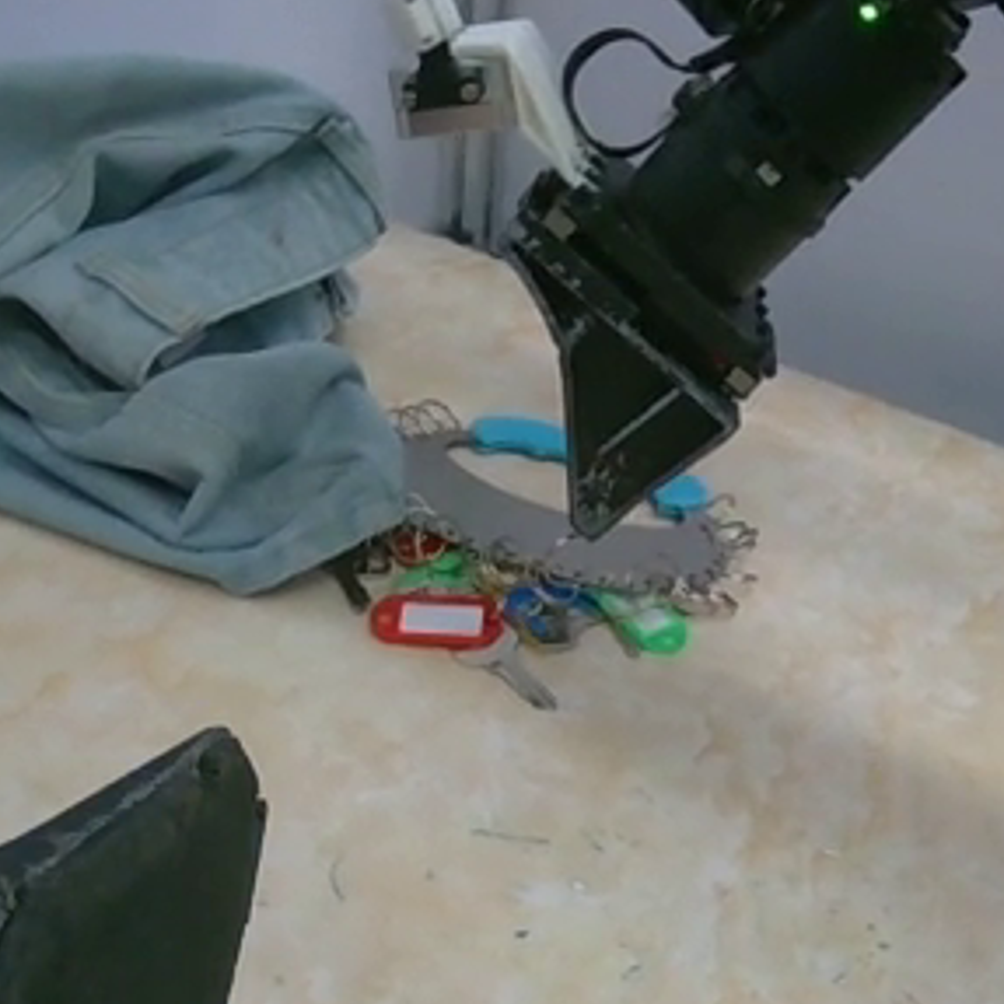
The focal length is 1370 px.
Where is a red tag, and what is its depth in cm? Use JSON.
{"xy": [414, 620], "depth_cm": 50.7}
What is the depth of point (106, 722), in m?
0.45
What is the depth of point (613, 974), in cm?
39.2
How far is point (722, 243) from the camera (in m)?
0.43
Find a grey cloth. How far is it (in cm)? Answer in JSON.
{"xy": [43, 292], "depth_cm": 53.3}
